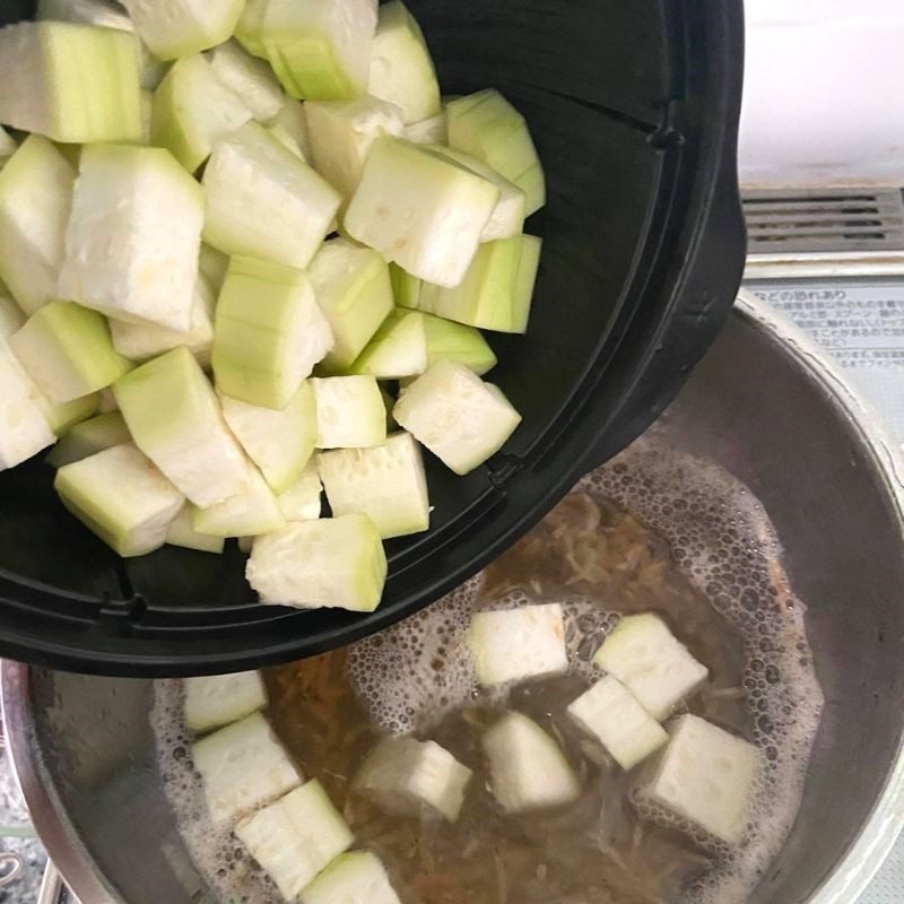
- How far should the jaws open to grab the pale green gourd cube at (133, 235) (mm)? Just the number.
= 29
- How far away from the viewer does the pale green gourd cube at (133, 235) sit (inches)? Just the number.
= 11.7
